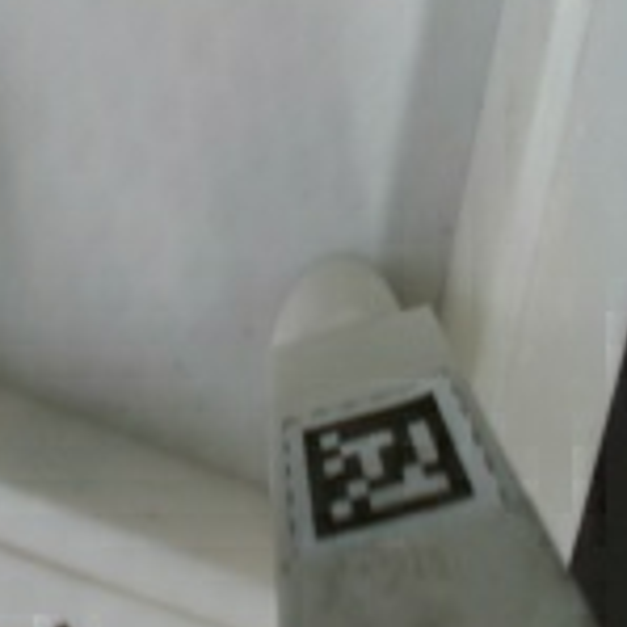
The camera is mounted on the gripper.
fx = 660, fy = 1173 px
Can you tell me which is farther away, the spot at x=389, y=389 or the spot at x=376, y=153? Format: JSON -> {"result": "spot at x=376, y=153"}
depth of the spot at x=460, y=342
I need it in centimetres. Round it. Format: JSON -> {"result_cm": 14}
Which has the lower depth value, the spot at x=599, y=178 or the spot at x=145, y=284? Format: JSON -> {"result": "spot at x=599, y=178"}
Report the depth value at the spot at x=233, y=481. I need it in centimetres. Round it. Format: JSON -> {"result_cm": 15}
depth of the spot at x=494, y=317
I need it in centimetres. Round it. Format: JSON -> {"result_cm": 13}
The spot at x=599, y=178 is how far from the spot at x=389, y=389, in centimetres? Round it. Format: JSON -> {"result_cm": 5}
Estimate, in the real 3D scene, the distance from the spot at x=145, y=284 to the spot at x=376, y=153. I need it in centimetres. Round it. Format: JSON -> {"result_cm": 5}
